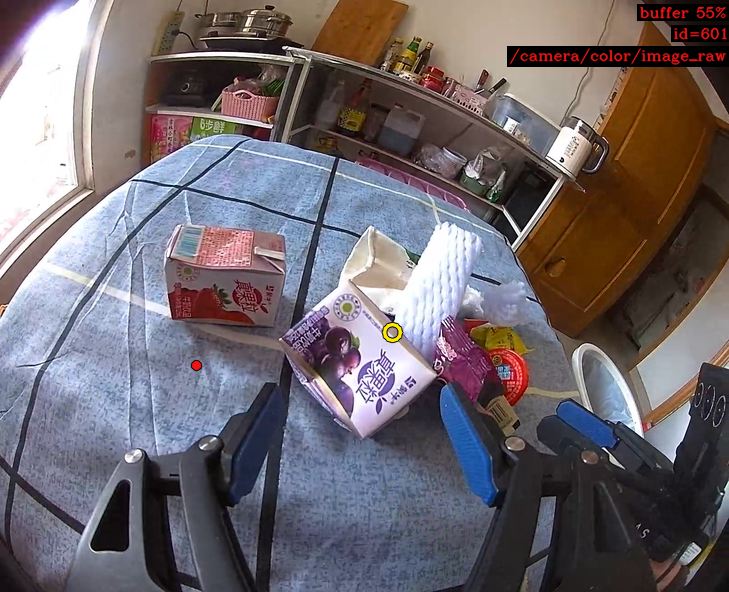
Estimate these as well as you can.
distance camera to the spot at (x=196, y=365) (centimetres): 14.2
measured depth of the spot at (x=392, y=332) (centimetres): 14.0
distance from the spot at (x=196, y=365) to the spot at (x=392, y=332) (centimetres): 11.4
